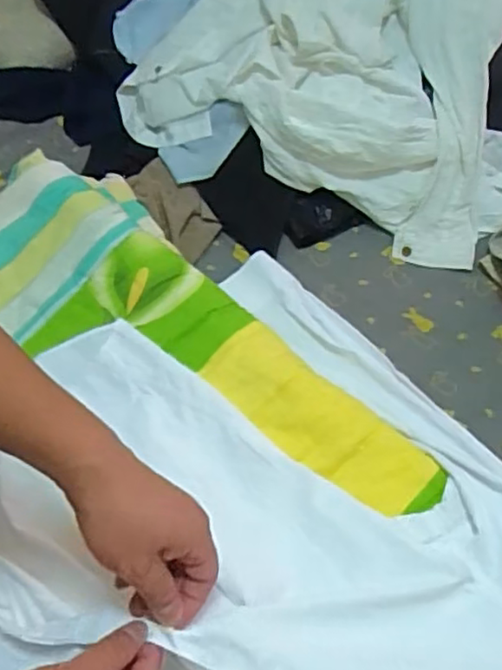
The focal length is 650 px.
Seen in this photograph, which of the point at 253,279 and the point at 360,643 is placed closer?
the point at 360,643

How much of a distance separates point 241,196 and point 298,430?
42.7 centimetres

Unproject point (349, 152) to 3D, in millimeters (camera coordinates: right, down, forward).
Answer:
(136, -253, 862)

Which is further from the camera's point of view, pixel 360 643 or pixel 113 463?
pixel 360 643

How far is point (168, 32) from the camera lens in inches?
41.79

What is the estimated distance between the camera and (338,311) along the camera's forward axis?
85.6 centimetres

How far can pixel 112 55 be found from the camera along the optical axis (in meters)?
1.121

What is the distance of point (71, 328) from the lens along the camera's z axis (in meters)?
0.790

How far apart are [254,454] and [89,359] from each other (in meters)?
0.219

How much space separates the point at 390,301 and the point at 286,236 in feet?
0.612

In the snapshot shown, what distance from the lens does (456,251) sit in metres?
0.878

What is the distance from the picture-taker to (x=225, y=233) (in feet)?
3.101

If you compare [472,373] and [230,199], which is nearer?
[472,373]

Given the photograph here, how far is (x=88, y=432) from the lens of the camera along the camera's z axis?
1.442 feet

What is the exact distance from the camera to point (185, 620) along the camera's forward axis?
19.24 inches

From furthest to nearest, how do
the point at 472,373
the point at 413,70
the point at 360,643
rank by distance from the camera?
1. the point at 413,70
2. the point at 472,373
3. the point at 360,643

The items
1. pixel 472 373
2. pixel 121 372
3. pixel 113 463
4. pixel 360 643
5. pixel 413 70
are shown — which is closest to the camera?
pixel 113 463

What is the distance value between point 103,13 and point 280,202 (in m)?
0.520

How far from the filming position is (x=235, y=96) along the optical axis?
0.932 metres

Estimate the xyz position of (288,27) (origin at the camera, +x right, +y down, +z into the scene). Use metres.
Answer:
(0.055, -0.460, 0.921)

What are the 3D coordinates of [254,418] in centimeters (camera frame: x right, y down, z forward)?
(0.5, 8.2, 67.1)

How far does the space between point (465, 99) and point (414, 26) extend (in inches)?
5.42

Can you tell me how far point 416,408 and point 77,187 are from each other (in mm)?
520
